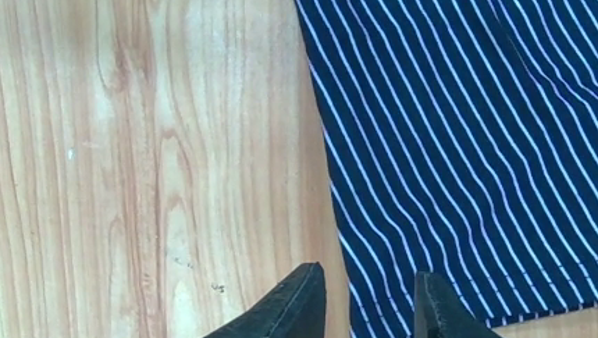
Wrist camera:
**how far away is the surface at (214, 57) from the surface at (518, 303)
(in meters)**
Best guess: 0.148 m.

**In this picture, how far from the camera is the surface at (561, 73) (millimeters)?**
The depth is 224 mm.

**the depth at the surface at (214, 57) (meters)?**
I'd estimate 0.231 m.

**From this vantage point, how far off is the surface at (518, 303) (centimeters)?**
Approximately 21.8 cm.

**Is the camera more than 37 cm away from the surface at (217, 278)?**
no

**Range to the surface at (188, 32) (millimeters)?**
It's roughly 232 mm from the lens.

